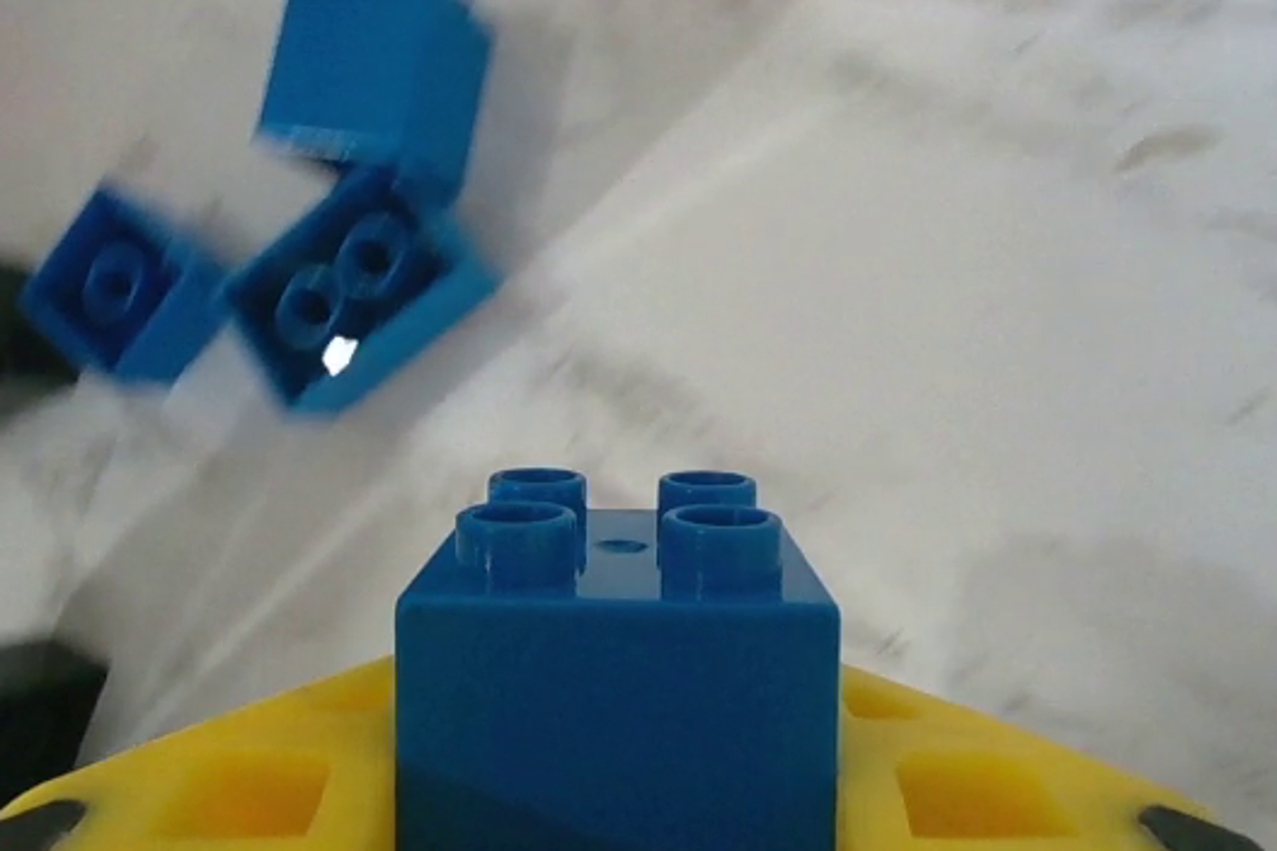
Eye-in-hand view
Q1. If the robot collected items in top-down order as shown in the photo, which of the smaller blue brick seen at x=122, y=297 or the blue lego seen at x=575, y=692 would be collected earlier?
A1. The smaller blue brick

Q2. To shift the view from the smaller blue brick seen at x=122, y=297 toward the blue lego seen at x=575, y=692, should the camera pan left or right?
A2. Right

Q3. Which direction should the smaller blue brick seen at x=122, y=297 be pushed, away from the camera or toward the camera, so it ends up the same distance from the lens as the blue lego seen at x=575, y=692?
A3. Toward the camera

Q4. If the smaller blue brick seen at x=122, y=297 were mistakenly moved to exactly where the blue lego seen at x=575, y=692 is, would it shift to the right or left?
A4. Right

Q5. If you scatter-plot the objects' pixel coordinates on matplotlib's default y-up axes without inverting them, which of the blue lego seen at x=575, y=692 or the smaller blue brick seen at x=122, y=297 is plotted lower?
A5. The smaller blue brick

